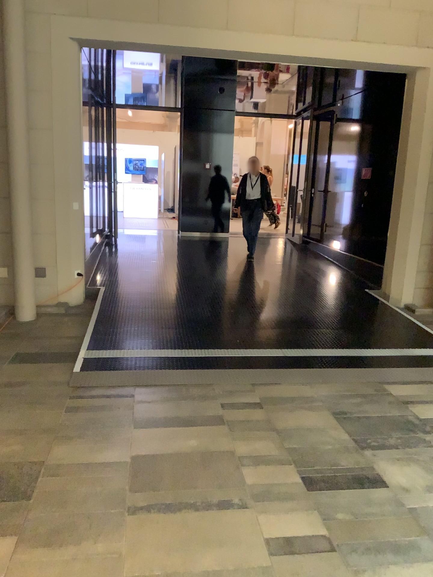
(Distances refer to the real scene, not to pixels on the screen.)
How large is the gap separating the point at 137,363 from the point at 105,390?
0.53 m

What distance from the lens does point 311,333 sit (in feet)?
15.9

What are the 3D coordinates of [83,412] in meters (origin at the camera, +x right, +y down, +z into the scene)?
(-0.89, 0.83, 3.19)

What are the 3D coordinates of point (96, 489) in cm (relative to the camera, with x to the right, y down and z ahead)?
(-60, 101, 240)

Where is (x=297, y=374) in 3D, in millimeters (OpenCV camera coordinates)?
(668, 728, 4020)

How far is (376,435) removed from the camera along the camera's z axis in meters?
3.06

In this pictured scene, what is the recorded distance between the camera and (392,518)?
7.52 ft

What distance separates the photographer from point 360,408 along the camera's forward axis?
3.43m

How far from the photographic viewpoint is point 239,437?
9.71 feet

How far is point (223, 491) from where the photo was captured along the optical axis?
95.6 inches

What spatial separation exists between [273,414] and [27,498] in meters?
1.61

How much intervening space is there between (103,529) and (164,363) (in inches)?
78.5

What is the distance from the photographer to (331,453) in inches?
111

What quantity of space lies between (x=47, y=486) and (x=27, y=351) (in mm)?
2052

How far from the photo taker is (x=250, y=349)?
4.43 metres

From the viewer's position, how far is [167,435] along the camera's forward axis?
2949 mm

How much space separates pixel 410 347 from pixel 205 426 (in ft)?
8.23

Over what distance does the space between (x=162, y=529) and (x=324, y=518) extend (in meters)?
0.76
